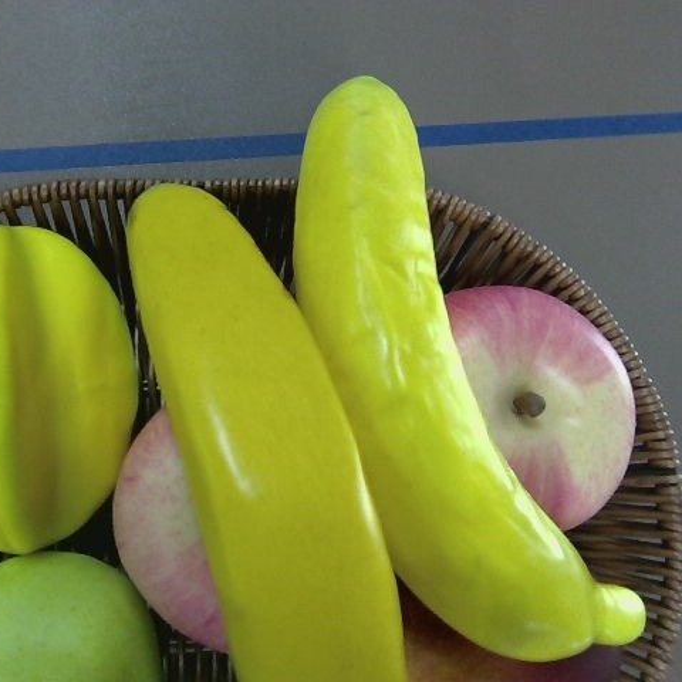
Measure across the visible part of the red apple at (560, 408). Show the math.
Actual span ~ 7.0 cm
Endpoints: (511, 286), (600, 506)
Apparent span = sqrt((600 - 511)**2 + (506 - 286)**2) = 237 px
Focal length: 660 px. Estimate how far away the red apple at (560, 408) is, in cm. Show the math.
Depth = focal length * actual span / apparent span = 660 * 7.0 / 237 = 19.5 cm
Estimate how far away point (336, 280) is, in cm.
17.4
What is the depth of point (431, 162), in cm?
29.4
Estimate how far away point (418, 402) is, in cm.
16.0
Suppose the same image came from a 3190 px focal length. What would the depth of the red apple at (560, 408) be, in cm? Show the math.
Depth = focal length * actual span / apparent span = 3190 * 7.0 / 237 = 94.2 cm
